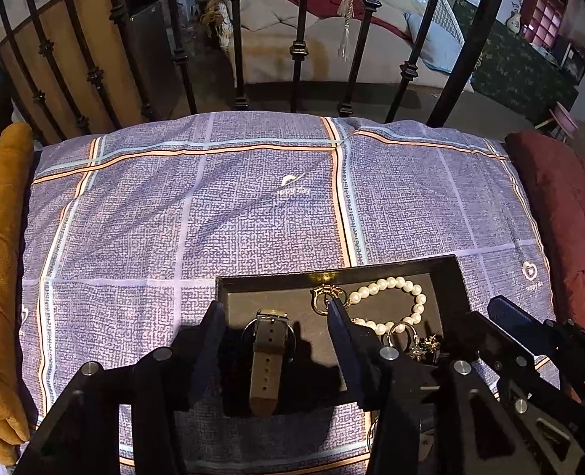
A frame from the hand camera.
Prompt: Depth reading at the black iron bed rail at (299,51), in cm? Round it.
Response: 38

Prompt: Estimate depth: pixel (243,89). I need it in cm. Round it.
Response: 47

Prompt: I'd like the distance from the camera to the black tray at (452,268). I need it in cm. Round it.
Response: 20

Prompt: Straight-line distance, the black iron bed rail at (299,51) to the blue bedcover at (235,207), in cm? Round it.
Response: 35

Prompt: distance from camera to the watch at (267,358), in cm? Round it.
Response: 13

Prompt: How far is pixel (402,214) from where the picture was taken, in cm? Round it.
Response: 26

